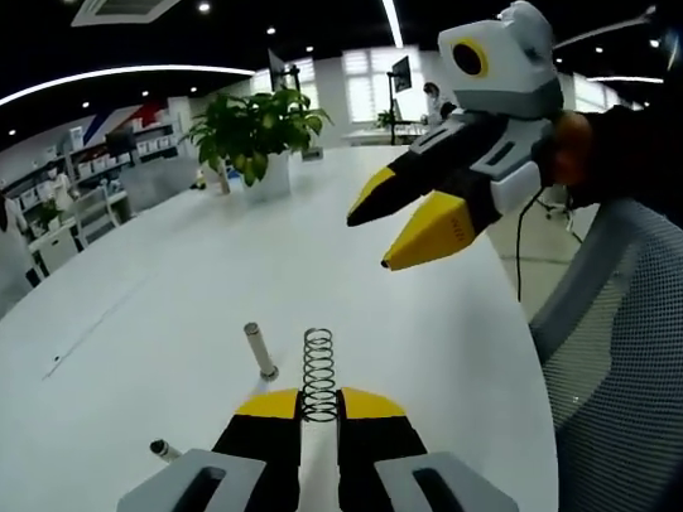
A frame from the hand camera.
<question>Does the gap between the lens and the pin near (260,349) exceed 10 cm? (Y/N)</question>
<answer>Y</answer>
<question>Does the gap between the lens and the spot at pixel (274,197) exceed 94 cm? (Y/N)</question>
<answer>N</answer>
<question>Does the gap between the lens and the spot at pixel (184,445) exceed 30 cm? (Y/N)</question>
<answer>N</answer>
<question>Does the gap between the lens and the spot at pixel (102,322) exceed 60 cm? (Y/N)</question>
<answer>N</answer>
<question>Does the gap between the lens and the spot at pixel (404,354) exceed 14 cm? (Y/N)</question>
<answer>Y</answer>
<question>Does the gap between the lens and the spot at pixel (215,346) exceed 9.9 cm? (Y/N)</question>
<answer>Y</answer>
